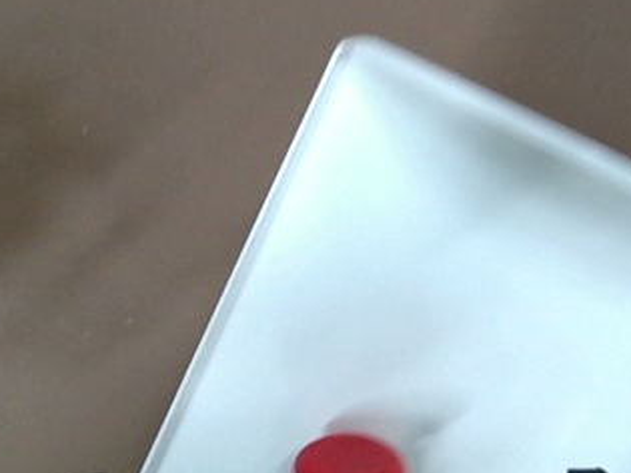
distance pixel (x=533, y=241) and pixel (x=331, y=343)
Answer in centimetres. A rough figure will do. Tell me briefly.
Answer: The 3D distance between pixel (x=533, y=241) and pixel (x=331, y=343) comes to 8 cm.
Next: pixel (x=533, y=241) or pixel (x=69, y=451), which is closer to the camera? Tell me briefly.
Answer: In the depth comparison of pixel (x=533, y=241) and pixel (x=69, y=451), the closer one is pixel (x=533, y=241).
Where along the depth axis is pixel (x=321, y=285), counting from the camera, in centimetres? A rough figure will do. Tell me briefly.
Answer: Pixel (x=321, y=285) is at a depth of 28 cm.
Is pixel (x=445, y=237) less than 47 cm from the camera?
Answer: yes
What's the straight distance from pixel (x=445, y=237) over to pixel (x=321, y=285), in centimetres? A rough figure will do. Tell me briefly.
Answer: Taking depth into account, pixel (x=445, y=237) and pixel (x=321, y=285) are 5 cm apart.
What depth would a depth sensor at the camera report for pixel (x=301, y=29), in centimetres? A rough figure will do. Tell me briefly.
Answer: The estimated depth of pixel (x=301, y=29) from the camera is 40 cm.
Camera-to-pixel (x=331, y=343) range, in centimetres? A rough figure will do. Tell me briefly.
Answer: Pixel (x=331, y=343) appears at a camera distance of 28 cm.
